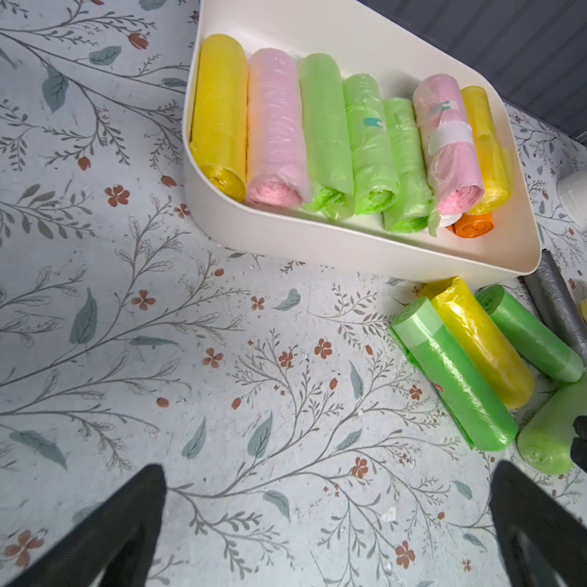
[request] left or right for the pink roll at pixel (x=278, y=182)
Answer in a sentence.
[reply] Aligning the TCP with the pink roll at pixel (x=278, y=182) requires a shift to the left.
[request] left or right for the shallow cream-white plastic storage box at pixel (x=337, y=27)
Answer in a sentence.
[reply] Aligning the TCP with the shallow cream-white plastic storage box at pixel (x=337, y=27) requires a shift to the right.
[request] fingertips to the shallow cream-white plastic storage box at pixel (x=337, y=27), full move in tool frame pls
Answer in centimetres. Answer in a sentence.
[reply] Move the gripper 1.3 centimetres to the right, 16.6 centimetres up and 36.7 centimetres forward.
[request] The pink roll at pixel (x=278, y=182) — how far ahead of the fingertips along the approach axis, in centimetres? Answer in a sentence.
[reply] The remaining forward travel before the fingers are even with the pink roll at pixel (x=278, y=182) is 21.0 centimetres.
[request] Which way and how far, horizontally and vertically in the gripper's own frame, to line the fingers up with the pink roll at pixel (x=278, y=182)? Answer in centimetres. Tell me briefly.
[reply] Go 3.7 centimetres to the left and 4.3 centimetres up.
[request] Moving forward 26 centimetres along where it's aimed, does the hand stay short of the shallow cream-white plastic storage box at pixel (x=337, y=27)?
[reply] Yes.
